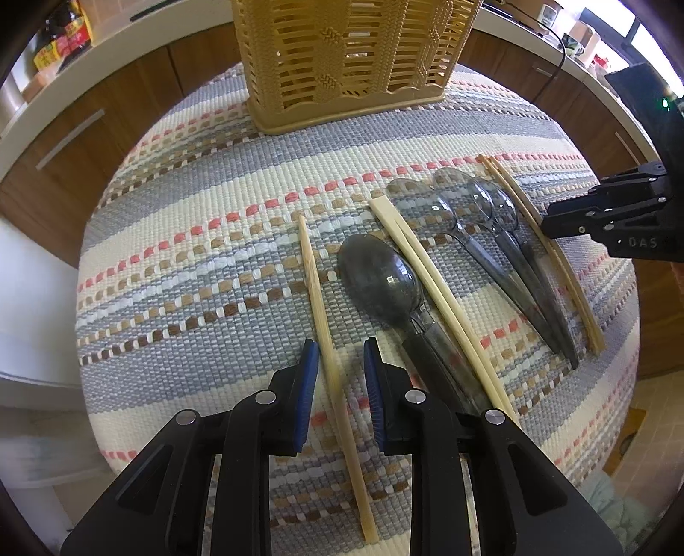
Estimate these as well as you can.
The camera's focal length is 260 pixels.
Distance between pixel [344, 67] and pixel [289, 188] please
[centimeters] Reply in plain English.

Going straight from pixel [344, 67] to pixel [289, 188] covers 9.6 centimeters.

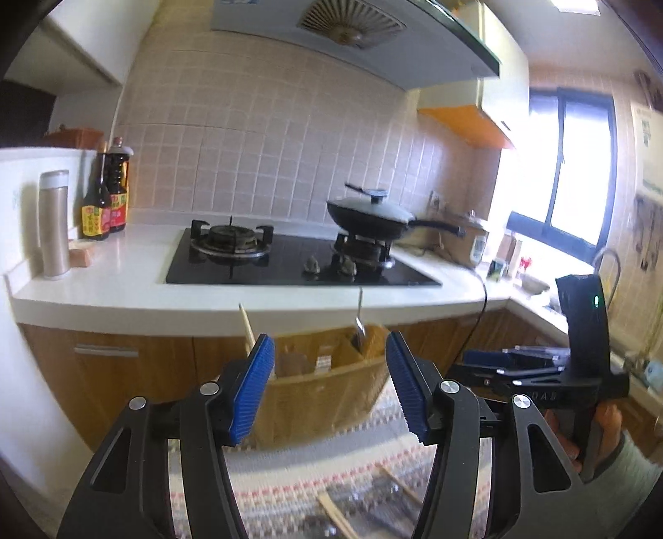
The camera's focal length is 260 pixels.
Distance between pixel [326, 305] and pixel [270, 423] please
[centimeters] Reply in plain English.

Going straight from pixel [326, 305] to pixel [270, 423] covers 24.7 centimeters.

